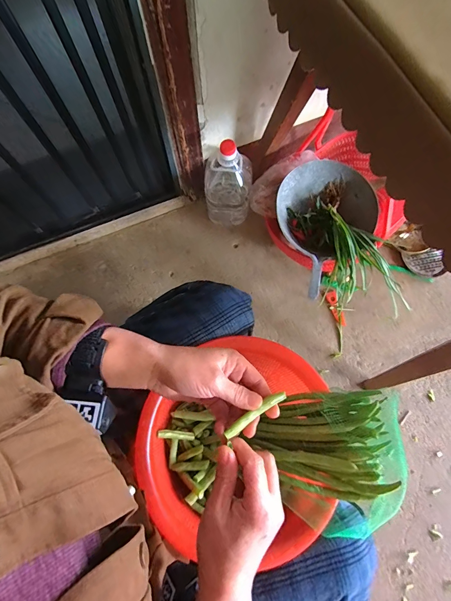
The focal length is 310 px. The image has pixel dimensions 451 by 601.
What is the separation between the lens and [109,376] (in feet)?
0.991

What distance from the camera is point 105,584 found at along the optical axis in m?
0.180

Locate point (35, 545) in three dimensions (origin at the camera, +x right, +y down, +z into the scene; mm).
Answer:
(-108, 138, 174)

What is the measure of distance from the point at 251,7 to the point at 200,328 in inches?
20.43

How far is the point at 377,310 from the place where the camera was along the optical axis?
84.3cm

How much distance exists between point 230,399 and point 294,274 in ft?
1.976

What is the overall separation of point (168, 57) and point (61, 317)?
489 mm

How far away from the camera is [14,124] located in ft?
3.438

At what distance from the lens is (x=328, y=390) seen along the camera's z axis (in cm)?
39.6

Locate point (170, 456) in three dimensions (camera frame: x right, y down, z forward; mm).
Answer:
(-72, 203, 401)

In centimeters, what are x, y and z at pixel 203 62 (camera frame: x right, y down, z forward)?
(-4.0, -43.3, 56.1)

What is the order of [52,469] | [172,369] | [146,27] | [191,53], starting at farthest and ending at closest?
1. [191,53]
2. [146,27]
3. [172,369]
4. [52,469]

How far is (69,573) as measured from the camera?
17.9cm

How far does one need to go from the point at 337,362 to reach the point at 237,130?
633 mm

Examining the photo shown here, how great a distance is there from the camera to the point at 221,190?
86.7cm

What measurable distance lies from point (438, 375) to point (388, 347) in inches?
5.64

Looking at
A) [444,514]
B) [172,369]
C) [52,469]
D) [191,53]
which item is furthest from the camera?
[444,514]

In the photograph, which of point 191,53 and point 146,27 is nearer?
point 146,27

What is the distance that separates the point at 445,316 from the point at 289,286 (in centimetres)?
43.2

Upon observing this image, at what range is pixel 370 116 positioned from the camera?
35.5 cm

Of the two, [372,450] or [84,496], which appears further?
[372,450]

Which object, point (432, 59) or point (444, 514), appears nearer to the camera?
point (432, 59)

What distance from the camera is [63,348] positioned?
270 millimetres
